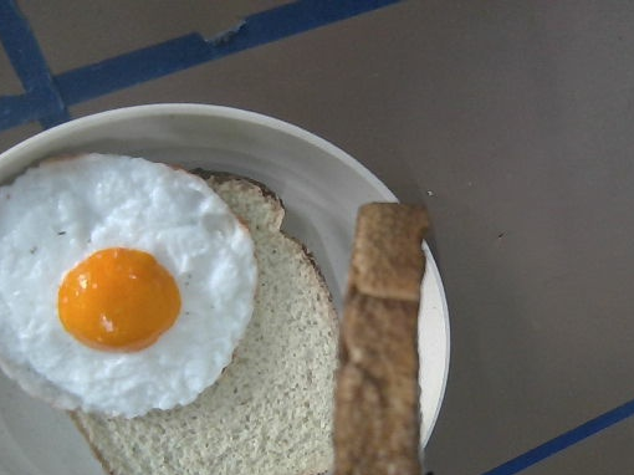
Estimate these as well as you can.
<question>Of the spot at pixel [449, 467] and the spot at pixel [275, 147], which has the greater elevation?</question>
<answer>the spot at pixel [275, 147]</answer>
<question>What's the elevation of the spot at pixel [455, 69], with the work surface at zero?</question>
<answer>about 0.0 cm</answer>
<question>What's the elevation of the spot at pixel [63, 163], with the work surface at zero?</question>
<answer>about 2.3 cm</answer>
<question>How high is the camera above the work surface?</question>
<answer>about 21.8 cm</answer>
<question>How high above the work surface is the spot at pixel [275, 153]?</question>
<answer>about 1.6 cm</answer>
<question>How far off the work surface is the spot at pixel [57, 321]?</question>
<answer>about 3.0 cm</answer>
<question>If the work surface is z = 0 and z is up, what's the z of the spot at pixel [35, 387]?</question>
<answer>about 2.5 cm</answer>
